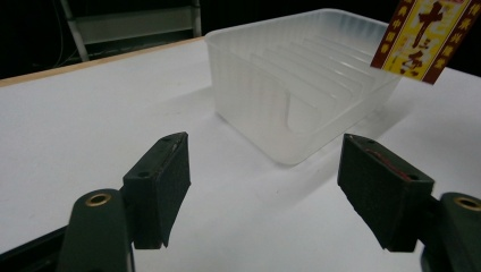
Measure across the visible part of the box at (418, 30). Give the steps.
Actual size ≈ 5.9 cm
Edge pixels: (393, 18), (456, 48)
Size in pixels = √((456 - 393)² + (48 - 18)²) = 70 px
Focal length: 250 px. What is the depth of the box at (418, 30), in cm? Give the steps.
Distance = focal length · actual size / size in pixels = 250 · 5.9 / 70 = 21.1 cm
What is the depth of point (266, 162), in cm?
25.0
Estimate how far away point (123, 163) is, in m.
0.237
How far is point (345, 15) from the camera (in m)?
0.347
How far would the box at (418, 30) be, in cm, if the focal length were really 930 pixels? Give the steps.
Distance = focal length · actual size / size in pixels = 930 · 5.9 / 70 = 78.4 cm
